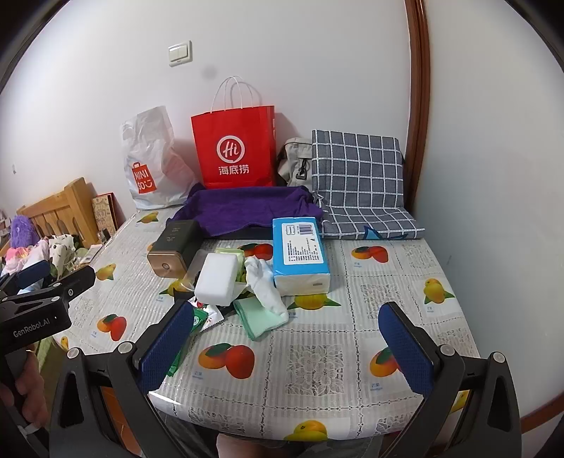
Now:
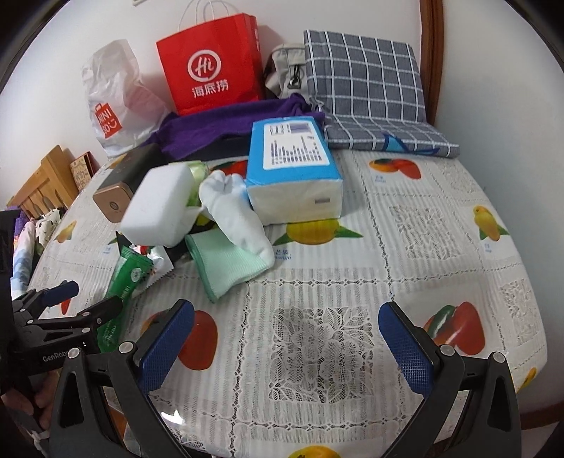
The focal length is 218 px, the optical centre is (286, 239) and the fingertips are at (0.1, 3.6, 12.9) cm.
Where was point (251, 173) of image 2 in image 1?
[276, 265]
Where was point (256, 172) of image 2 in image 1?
[279, 266]
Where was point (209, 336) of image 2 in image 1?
[249, 359]
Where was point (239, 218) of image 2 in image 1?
[270, 293]
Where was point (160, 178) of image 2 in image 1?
[220, 263]
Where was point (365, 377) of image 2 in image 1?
[338, 382]
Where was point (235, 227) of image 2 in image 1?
[268, 299]
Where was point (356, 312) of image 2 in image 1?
[334, 347]
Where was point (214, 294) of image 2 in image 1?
[254, 336]
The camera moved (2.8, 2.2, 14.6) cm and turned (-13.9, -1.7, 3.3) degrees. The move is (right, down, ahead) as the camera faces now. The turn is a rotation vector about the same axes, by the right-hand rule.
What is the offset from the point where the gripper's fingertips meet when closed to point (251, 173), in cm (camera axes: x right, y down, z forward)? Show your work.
Same point in image 1: (276, 265)
Lens distortion: too large to triangulate
Estimated depth ≈ 19.9 cm
Right of the camera ≈ -3.4 cm
Down from the camera ≈ -6.4 cm
Offset = (right, down, depth) − fingertips = (-3.4, -6.4, 19.9) − (0.1, 3.6, 12.9) = (-3.5, -10.0, 7.0) cm
Between the fingers? no
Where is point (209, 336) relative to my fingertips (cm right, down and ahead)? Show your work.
Same point in image 1: (249, 359)
Lens distortion: significant, but it mostly cancels in the depth
Corrected for the turn = (249, 359) rotated by (13.9, 1.7, -3.3) degrees = (264, 298)
Disparity in x = 264 − 209 = 55 px
Pixels from centre = 264 − 286 = -22 px
Depth = (focal length × move right − pixels from centre × move ahead) / disparity = (218 × 2.8 − (-22) × 14.6) / 55 = (610.4 − (-321.2)) / 55 = 931.6 / 55 = 16.9 cm
Right of the camera ≈ -6.7 cm
Down from the camera ≈ 8.5 cm
Offset = (right, down, depth) − fingertips = (-6.7, 8.5, 16.9) − (0.1, 3.6, 12.9) = (-6.8, 4.9, 4.0) cm
Between the fingers? no
